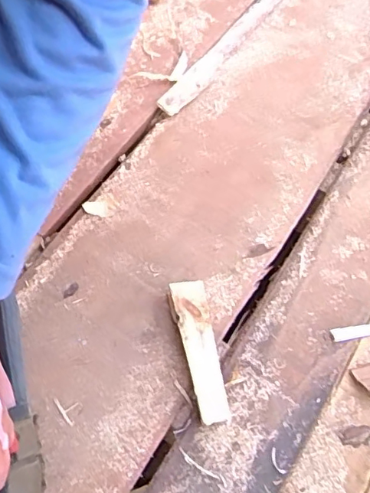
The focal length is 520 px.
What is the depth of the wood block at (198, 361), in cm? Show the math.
Opposite edges: (184, 281), (214, 424)
Real size ~ 12.2 cm
Apparent size = sqrt((214 - 184)**2 + (424 - 281)**2) = 146 px
Distance from the camera = focal length * real size / apparent size = 520 * 12.2 / 146 = 43.5 cm
